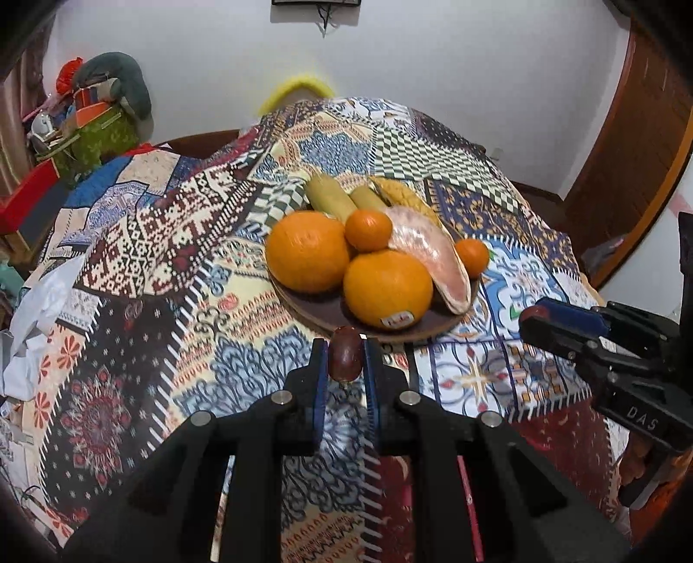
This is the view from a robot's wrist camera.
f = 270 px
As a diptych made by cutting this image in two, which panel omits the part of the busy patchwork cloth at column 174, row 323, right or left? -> right
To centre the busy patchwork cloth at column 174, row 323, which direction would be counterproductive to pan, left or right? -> right
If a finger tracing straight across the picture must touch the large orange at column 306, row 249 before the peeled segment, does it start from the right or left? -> left
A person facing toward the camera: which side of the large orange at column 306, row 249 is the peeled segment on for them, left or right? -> left
